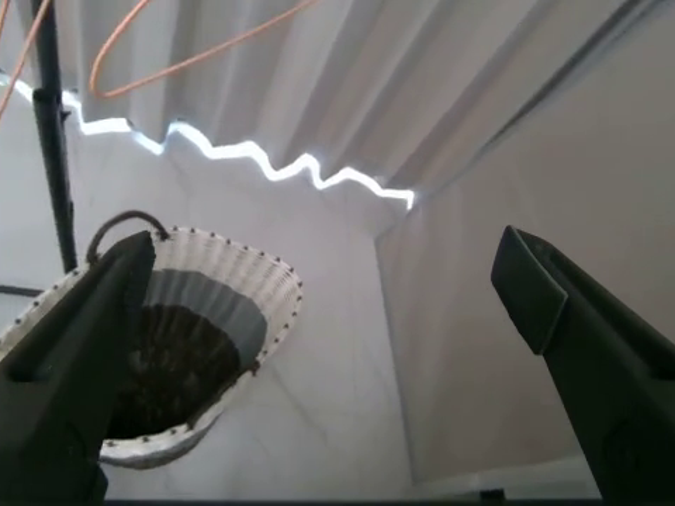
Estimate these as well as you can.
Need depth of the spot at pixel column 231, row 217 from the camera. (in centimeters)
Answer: Estimated at 140.1 centimeters.
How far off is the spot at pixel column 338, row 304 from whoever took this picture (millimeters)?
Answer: That's 1418 millimeters.
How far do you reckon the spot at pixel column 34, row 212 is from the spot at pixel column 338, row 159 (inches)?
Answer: Roughly 36.3 inches in a straight line.
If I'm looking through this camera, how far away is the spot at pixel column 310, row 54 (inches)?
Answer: About 46.2 inches from the camera.
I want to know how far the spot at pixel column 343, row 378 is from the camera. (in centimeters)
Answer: 130.7 centimeters from the camera.
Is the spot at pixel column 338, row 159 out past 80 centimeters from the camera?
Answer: yes
